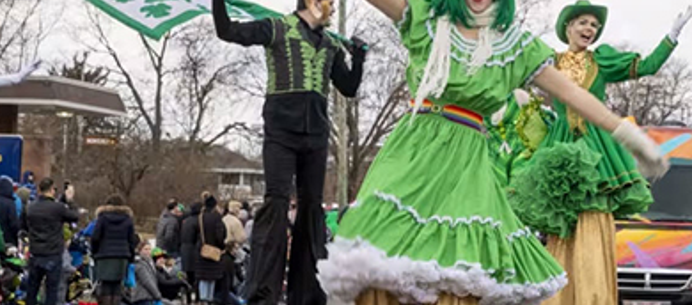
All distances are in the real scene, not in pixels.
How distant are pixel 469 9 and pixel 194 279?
17.2 meters

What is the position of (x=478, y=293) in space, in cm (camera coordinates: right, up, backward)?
(49, -52, -594)

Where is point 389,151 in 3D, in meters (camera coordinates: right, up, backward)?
(0.17, 0.00, -6.26)

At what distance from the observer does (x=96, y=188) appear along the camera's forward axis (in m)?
63.3

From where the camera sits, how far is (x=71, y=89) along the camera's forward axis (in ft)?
164

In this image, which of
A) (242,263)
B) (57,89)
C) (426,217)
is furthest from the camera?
(57,89)

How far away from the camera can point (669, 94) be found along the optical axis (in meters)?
78.6

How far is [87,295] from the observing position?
21.0 m

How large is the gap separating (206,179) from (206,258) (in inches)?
1747

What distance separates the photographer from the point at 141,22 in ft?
24.6

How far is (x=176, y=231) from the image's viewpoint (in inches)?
955

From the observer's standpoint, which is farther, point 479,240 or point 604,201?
point 604,201

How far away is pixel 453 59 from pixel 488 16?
27cm

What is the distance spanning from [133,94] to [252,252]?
57283mm

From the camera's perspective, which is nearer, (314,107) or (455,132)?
(455,132)

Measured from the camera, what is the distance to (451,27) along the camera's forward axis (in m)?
6.37

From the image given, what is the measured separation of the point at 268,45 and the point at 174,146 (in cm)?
5686

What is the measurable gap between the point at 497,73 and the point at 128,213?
1355cm

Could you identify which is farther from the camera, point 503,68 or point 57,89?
point 57,89

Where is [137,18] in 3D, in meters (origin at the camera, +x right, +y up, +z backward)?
(-0.98, 0.63, -7.52)

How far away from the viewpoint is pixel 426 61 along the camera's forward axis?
634 cm

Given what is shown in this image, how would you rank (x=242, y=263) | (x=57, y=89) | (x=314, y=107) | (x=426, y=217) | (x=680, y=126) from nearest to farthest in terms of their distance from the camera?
(x=426, y=217), (x=314, y=107), (x=680, y=126), (x=242, y=263), (x=57, y=89)

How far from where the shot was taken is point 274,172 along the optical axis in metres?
7.74
